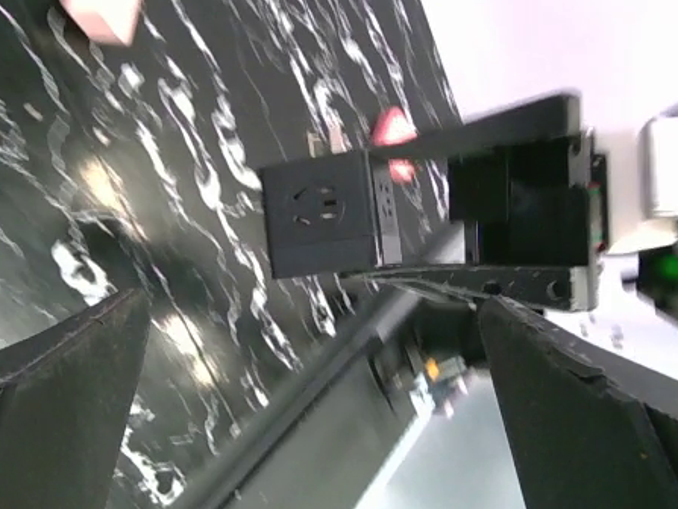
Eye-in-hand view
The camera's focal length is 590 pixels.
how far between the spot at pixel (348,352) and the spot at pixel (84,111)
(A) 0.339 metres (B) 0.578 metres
A
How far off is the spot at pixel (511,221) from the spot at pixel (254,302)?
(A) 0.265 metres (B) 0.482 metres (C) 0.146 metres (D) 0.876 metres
A
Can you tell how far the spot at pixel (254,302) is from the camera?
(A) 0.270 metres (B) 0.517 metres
B
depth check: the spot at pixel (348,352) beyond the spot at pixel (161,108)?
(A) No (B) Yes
B
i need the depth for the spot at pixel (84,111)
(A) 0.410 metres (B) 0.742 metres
A
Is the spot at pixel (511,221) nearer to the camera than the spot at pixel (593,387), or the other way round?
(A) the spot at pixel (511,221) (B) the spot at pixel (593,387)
B
